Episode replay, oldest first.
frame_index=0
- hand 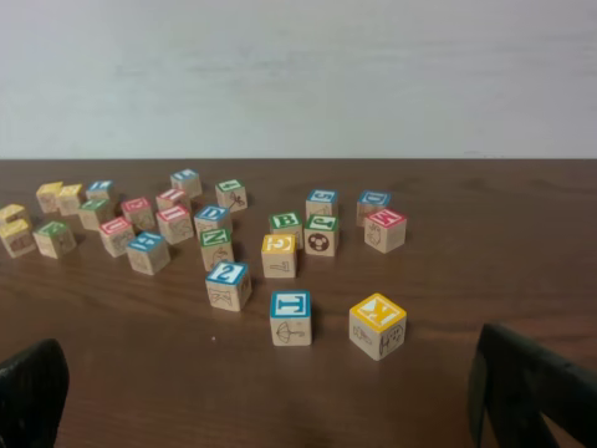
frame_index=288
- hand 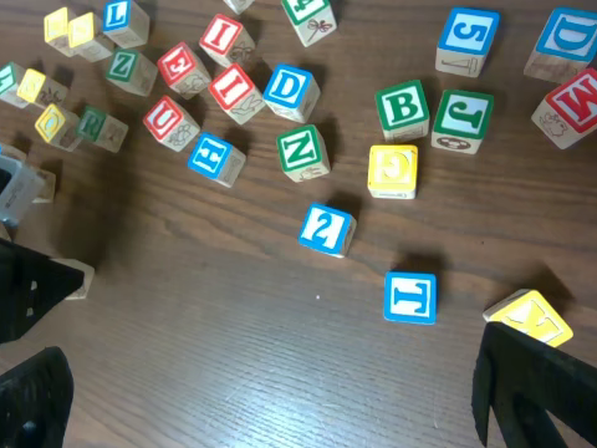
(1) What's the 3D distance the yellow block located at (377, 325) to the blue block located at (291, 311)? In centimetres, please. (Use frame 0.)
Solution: 6.2
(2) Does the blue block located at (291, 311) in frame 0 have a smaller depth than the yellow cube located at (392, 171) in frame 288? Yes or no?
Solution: No
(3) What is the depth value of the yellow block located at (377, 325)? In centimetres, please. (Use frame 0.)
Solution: 28.4
